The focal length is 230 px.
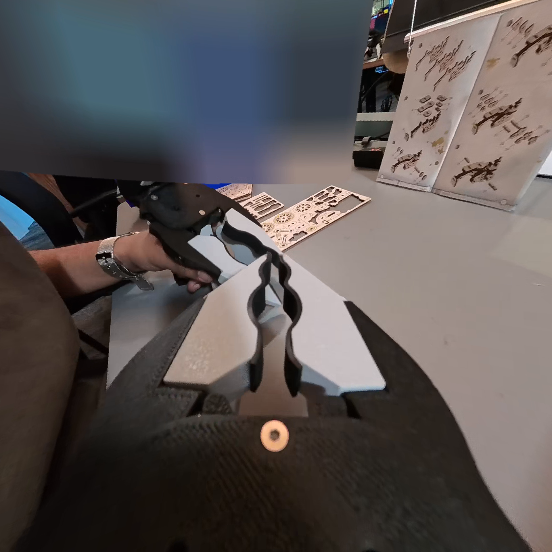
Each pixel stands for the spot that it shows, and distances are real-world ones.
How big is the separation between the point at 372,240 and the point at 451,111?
17.5 centimetres

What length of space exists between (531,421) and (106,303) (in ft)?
6.61

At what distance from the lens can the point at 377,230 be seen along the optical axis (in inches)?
11.06

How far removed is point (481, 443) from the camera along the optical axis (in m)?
0.13

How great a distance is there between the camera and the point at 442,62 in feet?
0.87

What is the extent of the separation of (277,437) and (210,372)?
0.03 metres

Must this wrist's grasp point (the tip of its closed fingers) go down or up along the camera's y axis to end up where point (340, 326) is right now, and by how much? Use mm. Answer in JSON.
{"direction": "down", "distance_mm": 32}

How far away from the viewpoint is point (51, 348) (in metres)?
0.20

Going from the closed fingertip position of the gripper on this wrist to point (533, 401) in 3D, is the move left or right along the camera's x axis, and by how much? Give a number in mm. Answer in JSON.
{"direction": "right", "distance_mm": 147}

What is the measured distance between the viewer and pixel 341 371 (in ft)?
0.22

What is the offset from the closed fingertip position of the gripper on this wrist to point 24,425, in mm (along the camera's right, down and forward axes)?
(-174, 118, 8)

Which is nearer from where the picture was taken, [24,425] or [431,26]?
[24,425]

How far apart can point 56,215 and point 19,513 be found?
4.108 ft

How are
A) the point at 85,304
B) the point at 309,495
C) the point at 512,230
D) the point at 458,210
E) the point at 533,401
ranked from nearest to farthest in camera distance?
the point at 309,495, the point at 533,401, the point at 512,230, the point at 458,210, the point at 85,304

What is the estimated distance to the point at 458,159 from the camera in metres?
0.27

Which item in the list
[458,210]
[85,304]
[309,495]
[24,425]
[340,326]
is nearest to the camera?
[309,495]

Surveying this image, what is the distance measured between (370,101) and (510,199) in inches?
98.96

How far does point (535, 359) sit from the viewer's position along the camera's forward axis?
0.15 metres

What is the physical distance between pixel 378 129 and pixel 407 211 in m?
0.37

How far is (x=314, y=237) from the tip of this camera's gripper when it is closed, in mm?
165

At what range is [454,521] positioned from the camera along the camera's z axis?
0.04m

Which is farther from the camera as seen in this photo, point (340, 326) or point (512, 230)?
point (512, 230)

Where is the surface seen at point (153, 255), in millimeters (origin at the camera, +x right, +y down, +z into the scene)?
(-130, -22, 245)

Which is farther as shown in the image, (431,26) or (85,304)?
(85,304)

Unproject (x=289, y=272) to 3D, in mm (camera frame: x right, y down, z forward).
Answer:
(7, -2, 114)

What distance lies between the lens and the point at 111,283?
0.32 meters

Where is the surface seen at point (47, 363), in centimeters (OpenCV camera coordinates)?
(-18.9, 7.3, 19.2)
